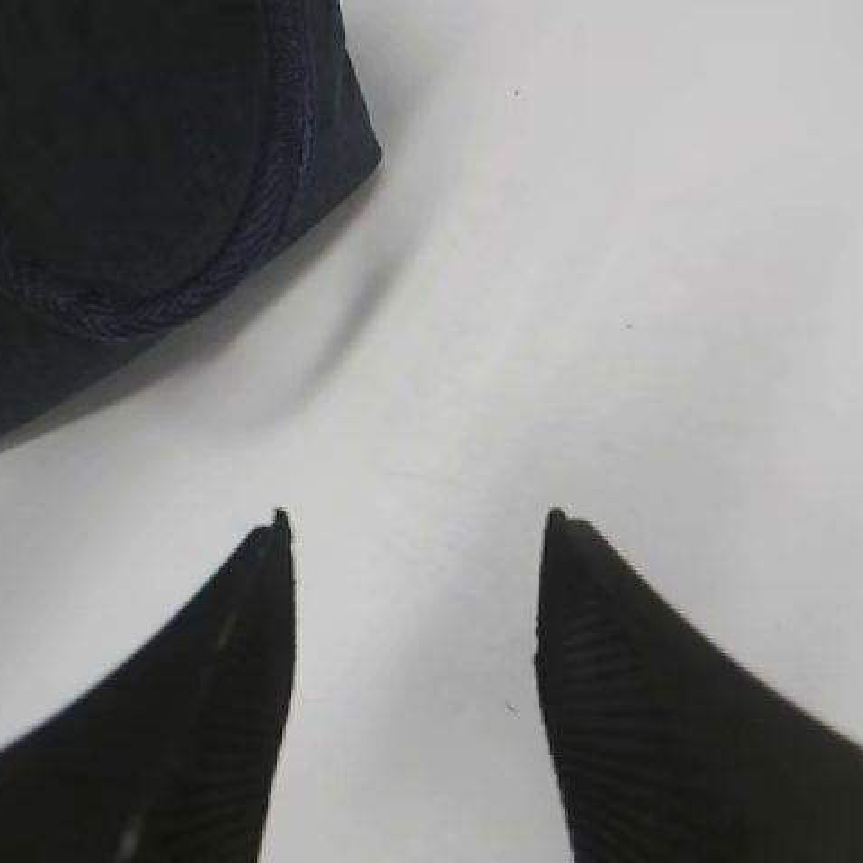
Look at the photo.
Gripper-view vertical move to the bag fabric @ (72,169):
up
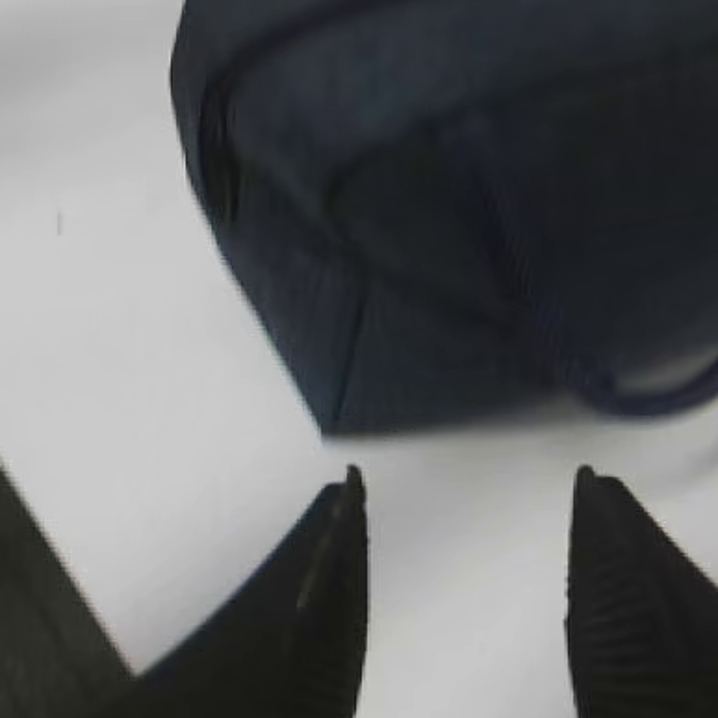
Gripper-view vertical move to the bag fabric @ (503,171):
up
